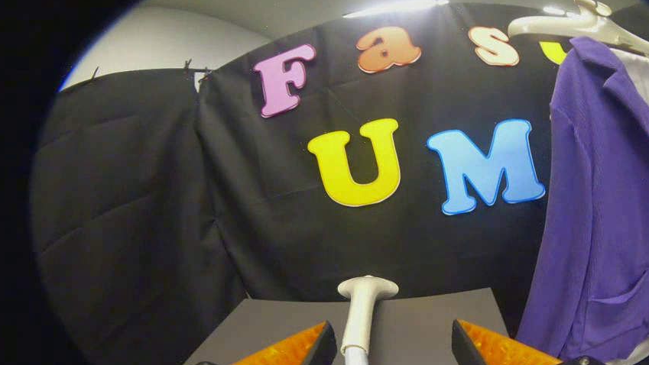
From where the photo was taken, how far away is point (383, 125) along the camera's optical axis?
818 mm

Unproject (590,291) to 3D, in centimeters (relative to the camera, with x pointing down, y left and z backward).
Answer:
(14.3, -31.8, -14.3)

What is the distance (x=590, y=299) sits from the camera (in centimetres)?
14.0

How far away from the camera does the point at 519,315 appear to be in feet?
2.014

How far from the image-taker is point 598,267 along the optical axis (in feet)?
0.458

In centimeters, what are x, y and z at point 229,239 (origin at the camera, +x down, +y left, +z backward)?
(23.5, 38.3, -91.8)

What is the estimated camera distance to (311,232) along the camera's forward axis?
909mm

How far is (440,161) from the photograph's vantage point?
2.449 feet

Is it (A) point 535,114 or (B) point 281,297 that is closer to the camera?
(A) point 535,114

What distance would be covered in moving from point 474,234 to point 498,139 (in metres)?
0.380

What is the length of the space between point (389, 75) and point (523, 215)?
2.390ft

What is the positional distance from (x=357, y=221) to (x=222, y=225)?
1.739ft

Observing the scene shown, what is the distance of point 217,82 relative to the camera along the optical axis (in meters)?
0.976

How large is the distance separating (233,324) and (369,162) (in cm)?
68.5

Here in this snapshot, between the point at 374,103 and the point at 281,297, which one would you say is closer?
the point at 374,103

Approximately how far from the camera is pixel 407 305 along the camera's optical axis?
0.344 m
